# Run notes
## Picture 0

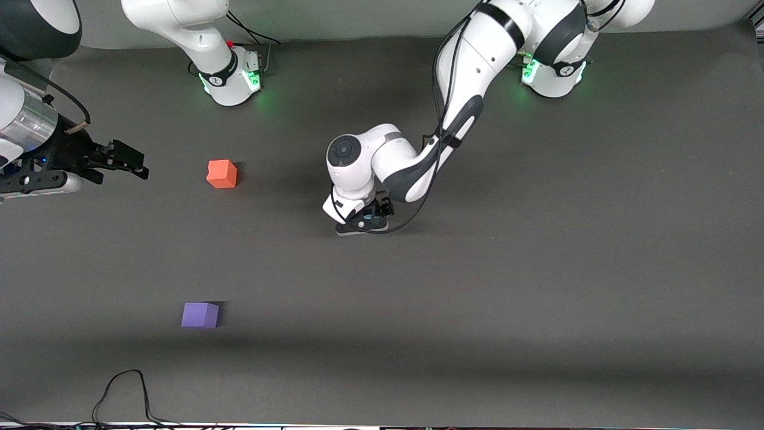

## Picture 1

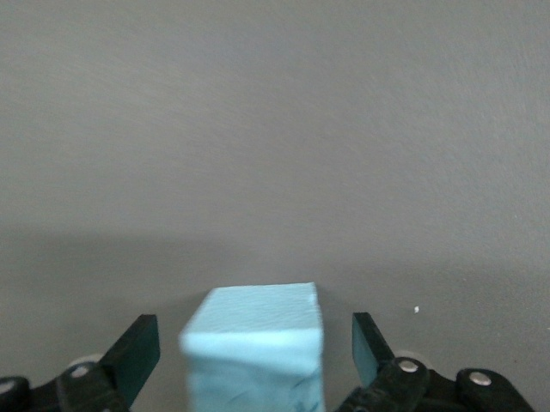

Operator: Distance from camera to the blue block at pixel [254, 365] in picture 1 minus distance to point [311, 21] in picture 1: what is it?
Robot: About -4.1 cm.
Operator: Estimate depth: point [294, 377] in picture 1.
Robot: About 13.5 cm.
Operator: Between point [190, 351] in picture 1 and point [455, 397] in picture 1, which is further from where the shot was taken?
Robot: Point [190, 351] in picture 1.
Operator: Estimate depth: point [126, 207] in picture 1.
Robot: About 18.8 cm.
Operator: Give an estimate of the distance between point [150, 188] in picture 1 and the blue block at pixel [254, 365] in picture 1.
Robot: About 11.1 cm.
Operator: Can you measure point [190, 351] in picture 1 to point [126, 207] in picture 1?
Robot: About 9.3 cm.
